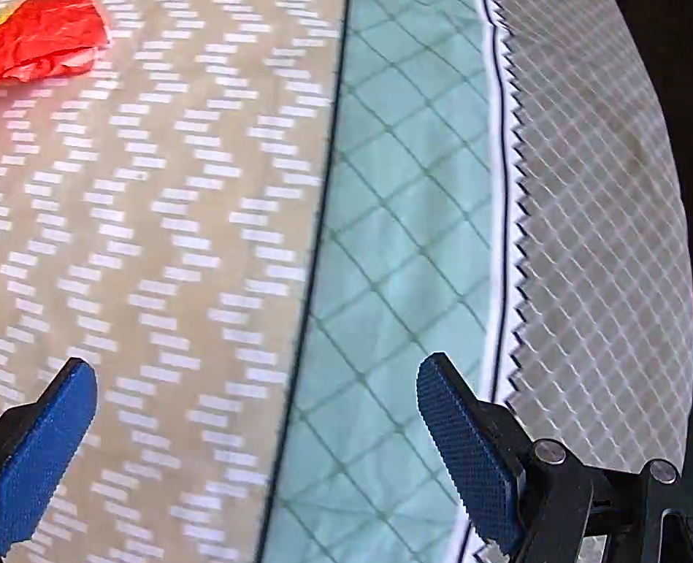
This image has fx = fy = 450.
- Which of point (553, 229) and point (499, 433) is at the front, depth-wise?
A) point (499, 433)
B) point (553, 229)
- A
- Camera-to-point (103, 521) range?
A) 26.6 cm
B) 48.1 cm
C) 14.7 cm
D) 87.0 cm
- C
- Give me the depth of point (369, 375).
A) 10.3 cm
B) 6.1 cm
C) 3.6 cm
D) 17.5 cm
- D
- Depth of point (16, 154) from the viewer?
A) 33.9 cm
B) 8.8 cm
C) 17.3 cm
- C
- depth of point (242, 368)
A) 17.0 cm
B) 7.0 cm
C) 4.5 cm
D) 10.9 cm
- A
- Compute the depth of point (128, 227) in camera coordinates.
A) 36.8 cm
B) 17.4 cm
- B
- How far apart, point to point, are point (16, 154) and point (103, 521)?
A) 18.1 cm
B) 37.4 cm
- A
